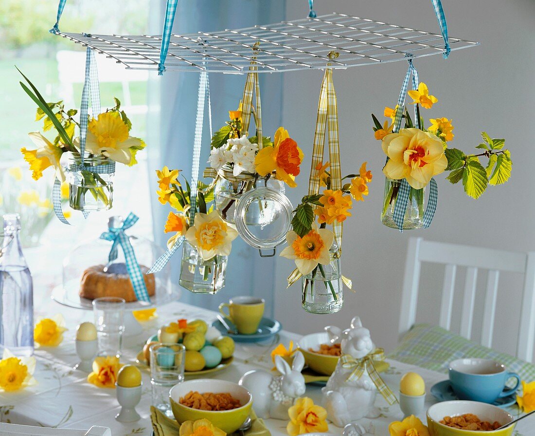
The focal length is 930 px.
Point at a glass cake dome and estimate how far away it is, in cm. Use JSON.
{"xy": [112, 274], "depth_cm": 214.2}
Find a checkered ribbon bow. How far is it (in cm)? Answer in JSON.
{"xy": [129, 256], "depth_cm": 203.5}
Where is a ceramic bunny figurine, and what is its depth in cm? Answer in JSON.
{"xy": [351, 391], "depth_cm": 167.8}
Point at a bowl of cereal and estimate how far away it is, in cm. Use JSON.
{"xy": [212, 402], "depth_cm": 159.0}
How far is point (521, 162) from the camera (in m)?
2.556
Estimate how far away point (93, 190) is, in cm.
151.6
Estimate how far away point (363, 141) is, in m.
2.863
